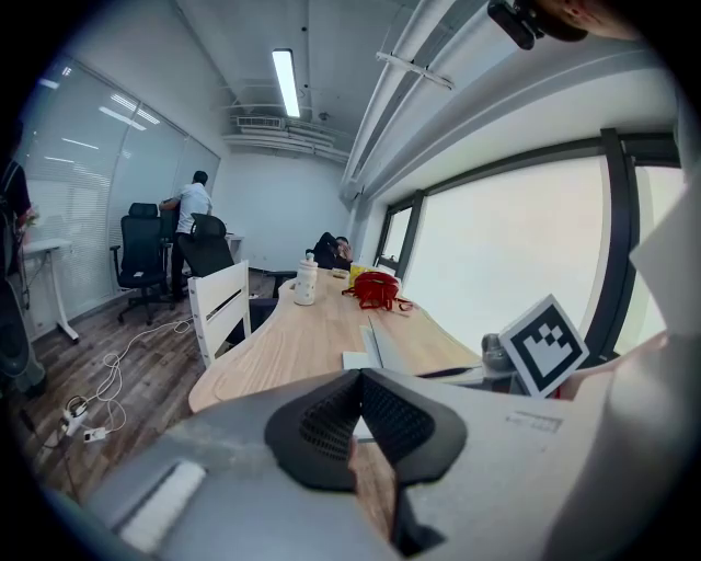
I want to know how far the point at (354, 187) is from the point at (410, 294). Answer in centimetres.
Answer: approx 210.7 centimetres
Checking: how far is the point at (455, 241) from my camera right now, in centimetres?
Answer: Its depth is about 117.5 centimetres.
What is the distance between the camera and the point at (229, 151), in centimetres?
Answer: About 250.0 centimetres from the camera.
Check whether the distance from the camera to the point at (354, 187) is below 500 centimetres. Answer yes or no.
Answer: yes
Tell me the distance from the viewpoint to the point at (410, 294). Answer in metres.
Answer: Maybe 1.720 metres.
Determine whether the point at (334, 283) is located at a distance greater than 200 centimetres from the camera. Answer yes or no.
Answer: no
